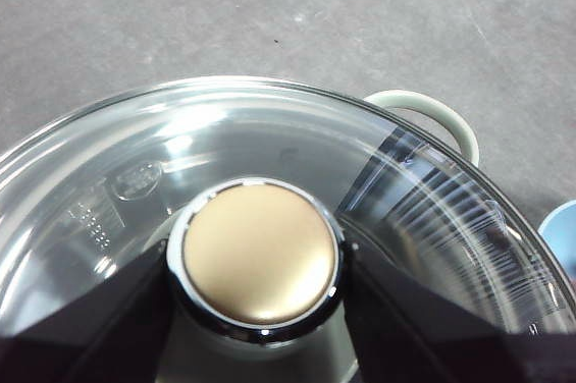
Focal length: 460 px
Subtracting the camera distance of the tan knob from that of the lid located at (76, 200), is the result negative or positive? Format: JSON
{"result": "positive"}
A point further along the ray from the lid past the tan knob lies on which side of the tan knob, right or left? Format: JSON
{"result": "right"}
With the camera looking straight north, which compass direction, east or west, leads from the lid toward the tan knob? Format: JSON
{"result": "east"}
A list sorted from nearest to farthest from the camera puts the lid before the tan knob. Is that order wrong or correct? Format: JSON
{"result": "wrong"}
